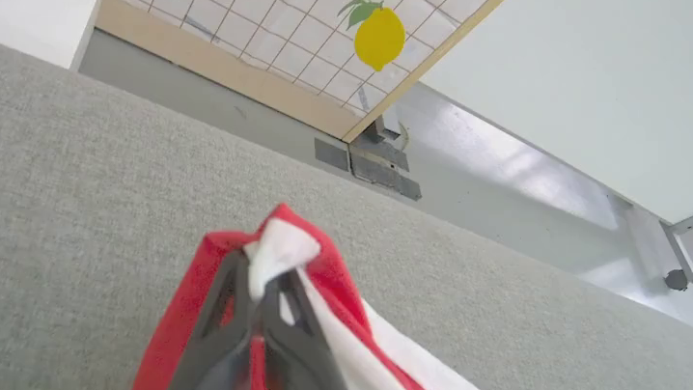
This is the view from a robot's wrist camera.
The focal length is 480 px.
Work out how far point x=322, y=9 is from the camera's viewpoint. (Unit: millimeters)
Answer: 689 millimeters
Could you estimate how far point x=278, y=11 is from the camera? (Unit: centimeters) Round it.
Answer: 68 centimeters
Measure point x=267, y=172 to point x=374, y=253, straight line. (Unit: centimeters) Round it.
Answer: 6 centimeters
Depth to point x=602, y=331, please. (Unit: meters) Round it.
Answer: 0.35 meters
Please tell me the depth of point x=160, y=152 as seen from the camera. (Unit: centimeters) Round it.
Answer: 19 centimeters
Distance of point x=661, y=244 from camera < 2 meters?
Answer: Yes
